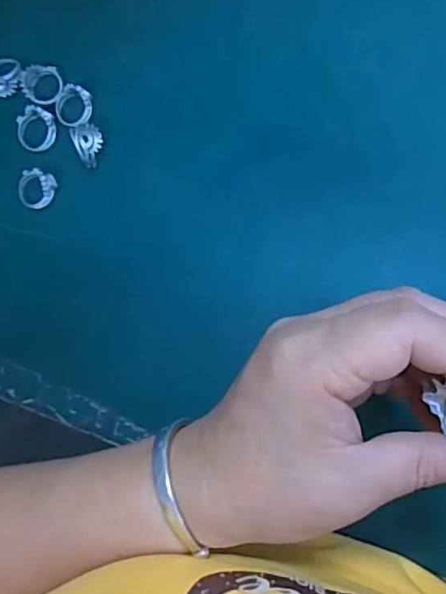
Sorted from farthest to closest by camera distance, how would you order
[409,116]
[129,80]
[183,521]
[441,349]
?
[129,80] > [409,116] > [183,521] > [441,349]

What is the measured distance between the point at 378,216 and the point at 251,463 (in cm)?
15.9

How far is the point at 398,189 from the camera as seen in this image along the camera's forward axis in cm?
28.5

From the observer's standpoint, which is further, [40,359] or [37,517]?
[40,359]

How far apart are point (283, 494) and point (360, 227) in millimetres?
156

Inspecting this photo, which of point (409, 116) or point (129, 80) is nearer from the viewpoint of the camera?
point (409, 116)

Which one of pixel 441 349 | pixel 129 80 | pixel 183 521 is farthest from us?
pixel 129 80

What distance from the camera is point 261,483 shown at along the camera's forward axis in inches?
7.13

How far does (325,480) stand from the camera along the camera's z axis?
0.180 meters

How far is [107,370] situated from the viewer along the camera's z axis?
30.2 centimetres

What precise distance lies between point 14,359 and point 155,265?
0.095m

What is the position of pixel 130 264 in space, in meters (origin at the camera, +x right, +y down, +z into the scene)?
(-0.049, -0.017, 0.304)

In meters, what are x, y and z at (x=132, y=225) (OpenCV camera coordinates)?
(-0.049, -0.038, 0.306)

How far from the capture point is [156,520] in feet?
0.649

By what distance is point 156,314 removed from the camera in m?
0.299

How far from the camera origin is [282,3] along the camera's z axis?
30.3 cm

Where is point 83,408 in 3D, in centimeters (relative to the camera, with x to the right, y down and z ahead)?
(-7.5, 6.0, 30.4)

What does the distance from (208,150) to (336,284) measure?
99 mm

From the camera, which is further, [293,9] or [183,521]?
[293,9]

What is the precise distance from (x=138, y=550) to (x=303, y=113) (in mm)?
222

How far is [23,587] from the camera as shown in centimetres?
20.9

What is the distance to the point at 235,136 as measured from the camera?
0.300 metres

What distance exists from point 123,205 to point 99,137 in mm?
40
